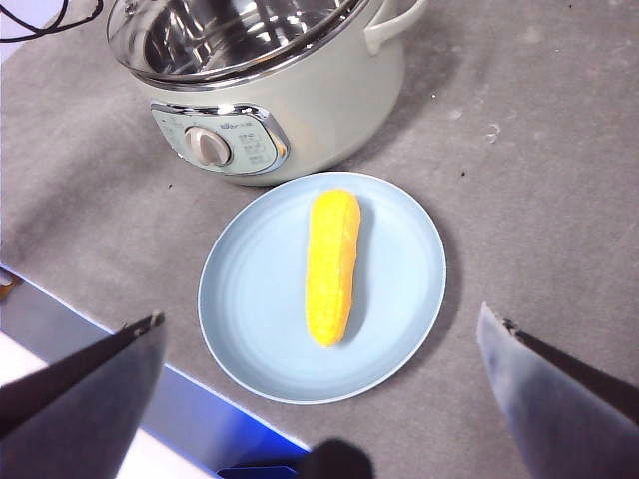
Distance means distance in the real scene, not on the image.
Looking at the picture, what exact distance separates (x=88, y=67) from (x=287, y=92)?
1.583ft

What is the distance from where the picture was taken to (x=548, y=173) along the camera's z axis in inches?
14.97

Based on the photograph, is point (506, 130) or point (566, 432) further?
point (506, 130)

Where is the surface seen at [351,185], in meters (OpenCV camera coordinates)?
(0.022, -0.048, 0.405)

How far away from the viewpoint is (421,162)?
16.57 inches

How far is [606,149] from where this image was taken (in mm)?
378

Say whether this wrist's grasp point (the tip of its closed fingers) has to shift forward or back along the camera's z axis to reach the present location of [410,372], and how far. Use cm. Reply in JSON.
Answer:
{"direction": "forward", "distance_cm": 19.1}

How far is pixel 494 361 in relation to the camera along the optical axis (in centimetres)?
12.2

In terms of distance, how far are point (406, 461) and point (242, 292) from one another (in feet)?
0.61

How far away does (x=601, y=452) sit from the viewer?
0.09m

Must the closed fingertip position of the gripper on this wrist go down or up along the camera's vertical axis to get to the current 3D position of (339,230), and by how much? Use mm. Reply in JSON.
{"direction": "up", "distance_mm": 32}

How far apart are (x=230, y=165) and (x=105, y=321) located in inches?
7.41

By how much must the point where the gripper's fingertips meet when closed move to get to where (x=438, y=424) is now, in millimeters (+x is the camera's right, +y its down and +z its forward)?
(75, 99, 170)

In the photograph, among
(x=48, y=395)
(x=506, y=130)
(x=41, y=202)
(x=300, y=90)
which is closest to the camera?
(x=48, y=395)

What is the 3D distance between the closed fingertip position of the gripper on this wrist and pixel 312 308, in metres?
0.20

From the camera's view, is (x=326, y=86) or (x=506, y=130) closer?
(x=326, y=86)

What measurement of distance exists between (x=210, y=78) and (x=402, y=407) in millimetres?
274

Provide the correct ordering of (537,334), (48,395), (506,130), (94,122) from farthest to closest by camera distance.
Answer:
(94,122) → (506,130) → (537,334) → (48,395)

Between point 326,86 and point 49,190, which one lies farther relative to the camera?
point 49,190

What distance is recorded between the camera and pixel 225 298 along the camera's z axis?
0.39m

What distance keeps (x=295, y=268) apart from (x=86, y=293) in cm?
21.5

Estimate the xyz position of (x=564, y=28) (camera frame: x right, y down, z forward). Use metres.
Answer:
(0.243, -0.215, 0.463)

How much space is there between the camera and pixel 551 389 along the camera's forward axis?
0.323 feet

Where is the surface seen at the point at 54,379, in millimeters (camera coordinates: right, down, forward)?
(-53, 27, 87)

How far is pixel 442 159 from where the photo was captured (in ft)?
1.36

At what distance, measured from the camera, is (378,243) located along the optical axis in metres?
0.38

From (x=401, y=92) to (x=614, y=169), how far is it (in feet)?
0.70
